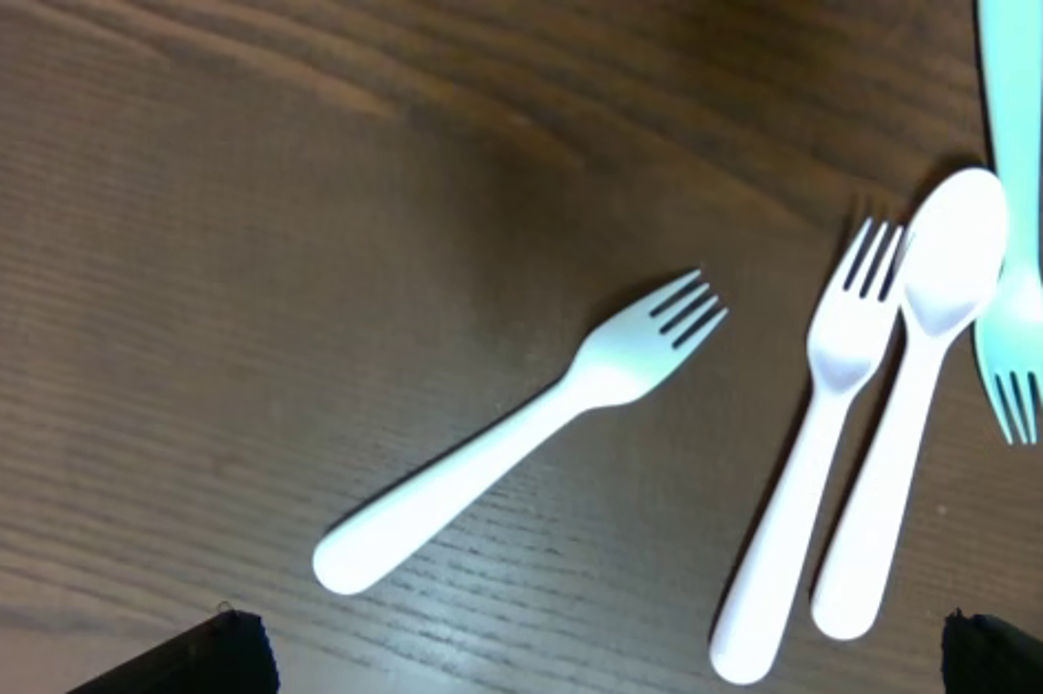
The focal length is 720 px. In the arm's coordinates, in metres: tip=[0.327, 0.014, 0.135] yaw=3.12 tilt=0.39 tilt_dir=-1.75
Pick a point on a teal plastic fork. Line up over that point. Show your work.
Teal plastic fork: at (1008, 332)
Spot straight below the gripper: (567, 469)
Gap right in the image ~ 0.148 m
Gap up in the image ~ 0.047 m
Image right, in the arm's axes = (cos(yaw), sin(yaw)) = (cos(3.12), sin(3.12)) = (-1.000, 0.022)
Image up, in the arm's axes = (-sin(yaw), cos(yaw)) = (-0.022, -1.000)
Move = gap right * image right + gap up * image up = 0.148 * (-1.000, 0.022) + 0.047 * (-0.022, -1.000) = (-0.149, -0.044) m
Goal = tip + move = (0.327, 0.014) + (-0.149, -0.044) = (0.178, -0.030) m
Length of the move = sqrt((-0.149)**2 + (-0.044)**2) = 0.155 m
Lined up to begin with (within 0.02 m)? 0.155 >= 0.02, so no
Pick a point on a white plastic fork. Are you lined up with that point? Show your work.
White plastic fork: at (641, 343)
Spot straight below the gripper: (567, 469)
Gap right in the image ~ 0.023 m
Gap up in the image ~ 0.042 m
Image right, in the arm's axes = (cos(yaw), sin(yaw)) = (cos(3.12), sin(3.12)) = (-1.000, 0.022)
Image up, in the arm's axes = (-sin(yaw), cos(yaw)) = (-0.022, -1.000)
Move = gap right * image right + gap up * image up = 0.023 * (-1.000, 0.022) + 0.042 * (-0.022, -1.000) = (-0.024, -0.041) m
Goal = tip + move = (0.327, 0.014) + (-0.024, -0.041) = (0.303, -0.027) m
Length of the move = sqrt((-0.024)**2 + (-0.041)**2) = 0.048 m
Lined up (within 0.02 m)? 0.048 >= 0.02, so no
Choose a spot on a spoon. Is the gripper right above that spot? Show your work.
Spoon: at (955, 235)
Spot straight below the gripper: (567, 469)
Gap right in the image ~ 0.124 m
Gap up in the image ~ 0.078 m
Image right, in the arm's axes = (cos(yaw), sin(yaw)) = (cos(3.12), sin(3.12)) = (-1.000, 0.022)
Image up, in the arm's axes = (-sin(yaw), cos(yaw)) = (-0.022, -1.000)
Move = gap right * image right + gap up * image up = 0.124 * (-1.000, 0.022) + 0.078 * (-0.022, -1.000) = (-0.126, -0.075) m
Goal = tip + move = (0.327, 0.014) + (-0.126, -0.075) = (0.201, -0.061) m
Length of the move = sqrt((-0.126)**2 + (-0.075)**2) = 0.147 m
Lined up (within 0.02 m)? 0.147 >= 0.02, so no
